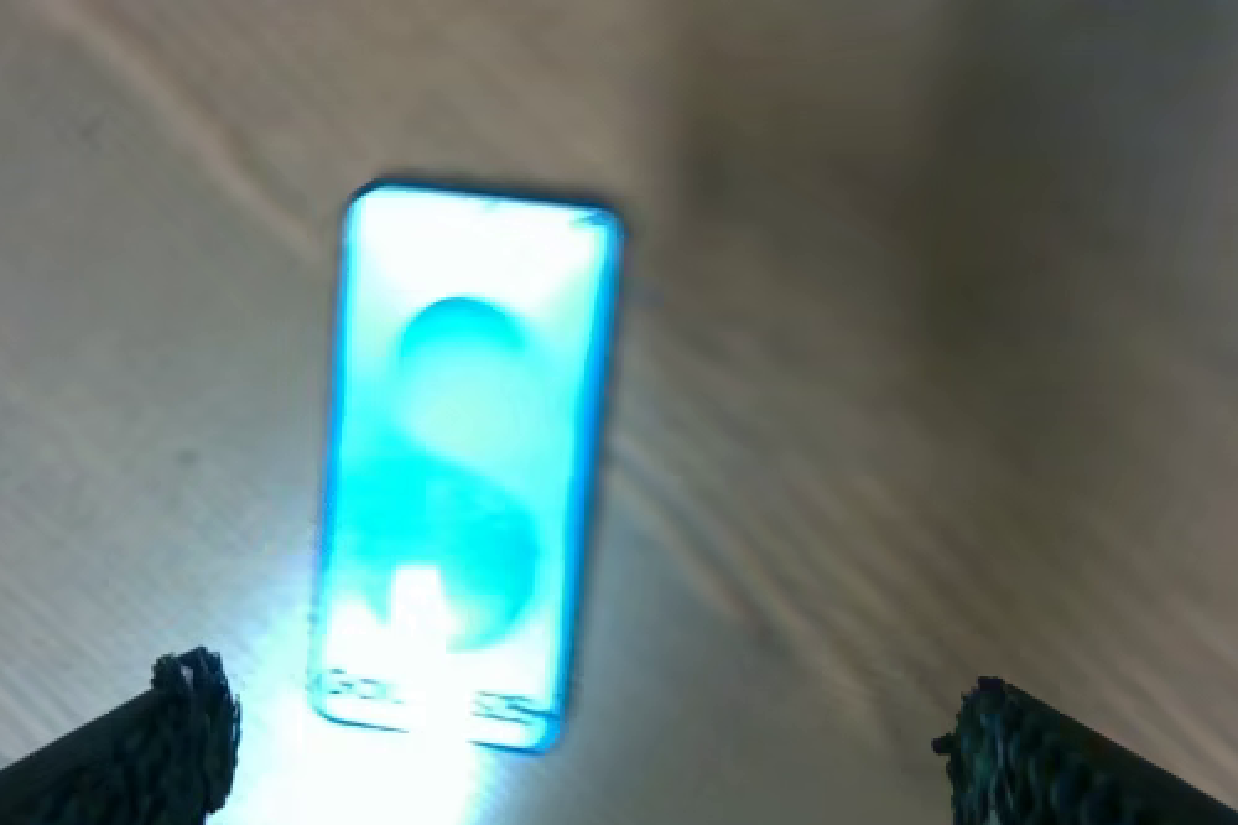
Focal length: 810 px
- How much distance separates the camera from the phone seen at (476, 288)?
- 22.3cm.
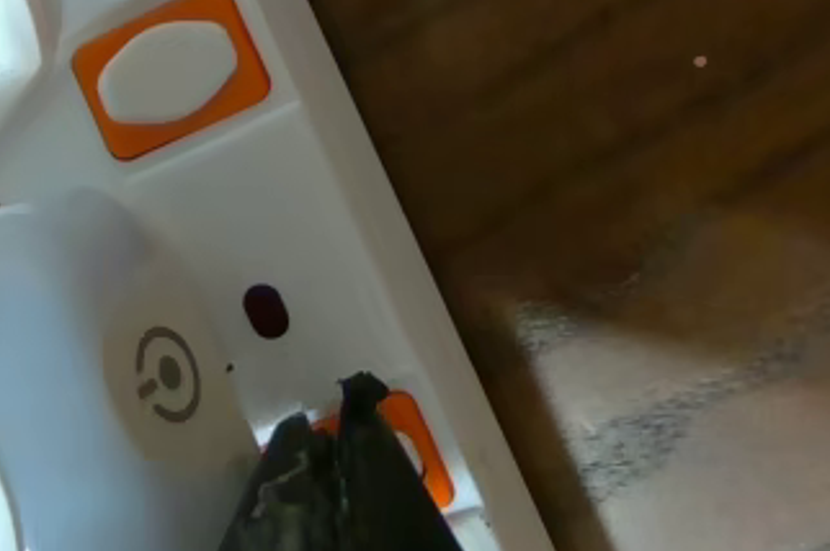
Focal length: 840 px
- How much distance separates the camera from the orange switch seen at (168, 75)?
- 10.2cm.
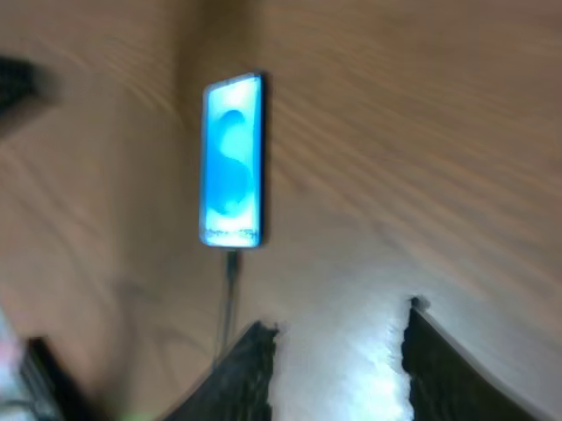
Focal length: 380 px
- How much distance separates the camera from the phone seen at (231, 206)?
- 34.9cm.
